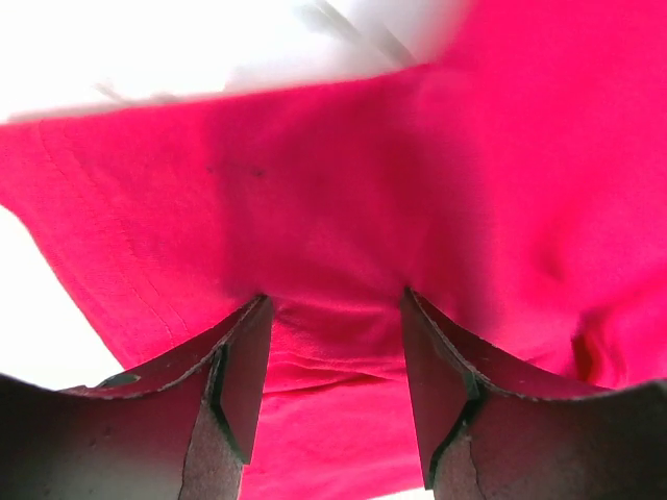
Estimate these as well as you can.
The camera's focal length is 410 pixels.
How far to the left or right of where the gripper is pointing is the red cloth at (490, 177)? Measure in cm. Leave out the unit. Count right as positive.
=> +4.9
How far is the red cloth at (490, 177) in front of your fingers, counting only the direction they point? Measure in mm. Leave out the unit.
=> 18
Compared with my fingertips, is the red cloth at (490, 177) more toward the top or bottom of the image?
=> top
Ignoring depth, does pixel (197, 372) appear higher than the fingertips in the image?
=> no
